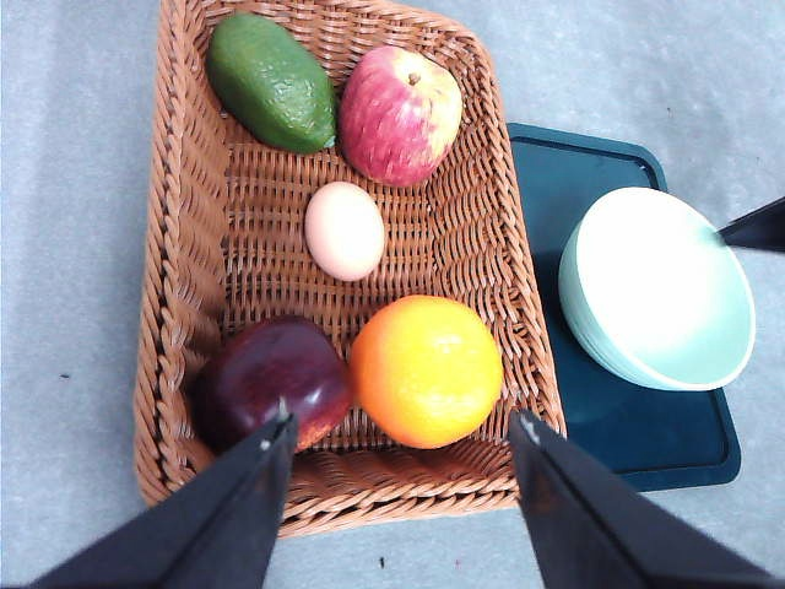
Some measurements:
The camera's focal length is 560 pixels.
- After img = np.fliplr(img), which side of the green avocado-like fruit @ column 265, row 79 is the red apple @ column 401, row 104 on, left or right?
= left
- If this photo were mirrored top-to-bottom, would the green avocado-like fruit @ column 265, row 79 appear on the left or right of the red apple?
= left
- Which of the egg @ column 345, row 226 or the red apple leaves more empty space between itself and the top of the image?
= the egg
